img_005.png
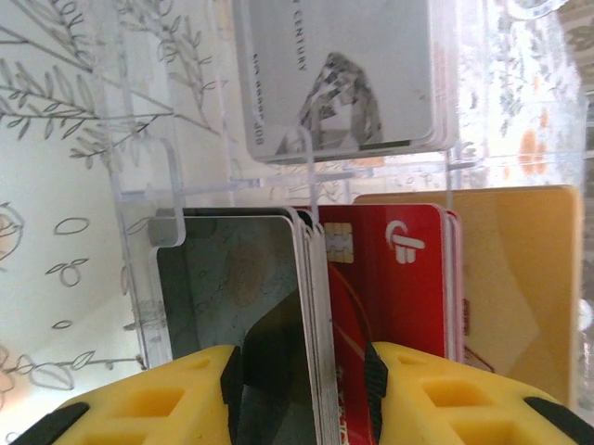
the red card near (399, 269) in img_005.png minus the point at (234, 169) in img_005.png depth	-1.8 in
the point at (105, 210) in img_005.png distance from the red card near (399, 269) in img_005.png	3.3 in
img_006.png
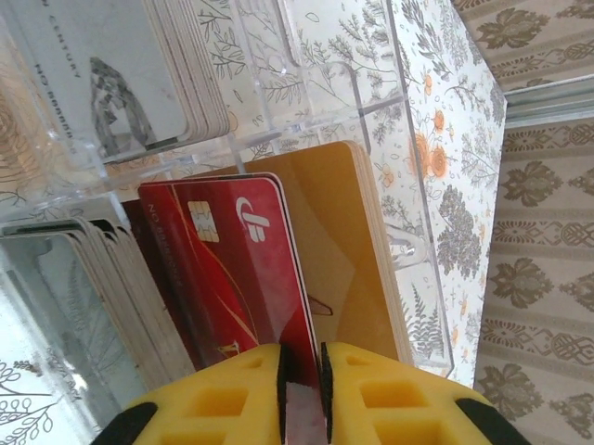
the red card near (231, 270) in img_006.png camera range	3.7 in
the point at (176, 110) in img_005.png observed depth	4.6 in
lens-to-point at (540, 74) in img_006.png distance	18.6 in
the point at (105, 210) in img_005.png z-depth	4.1 in
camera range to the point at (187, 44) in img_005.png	4.7 in
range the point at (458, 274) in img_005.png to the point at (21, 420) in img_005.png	4.6 in
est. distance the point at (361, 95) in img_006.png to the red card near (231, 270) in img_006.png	7.8 in
